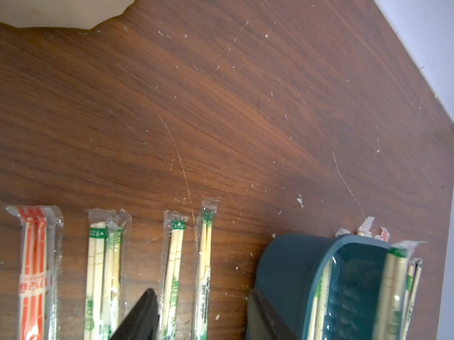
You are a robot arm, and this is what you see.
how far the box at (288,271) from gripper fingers 0.090 meters
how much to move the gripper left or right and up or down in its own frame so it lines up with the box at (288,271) right: 0.069 meters; down: 0.038 meters
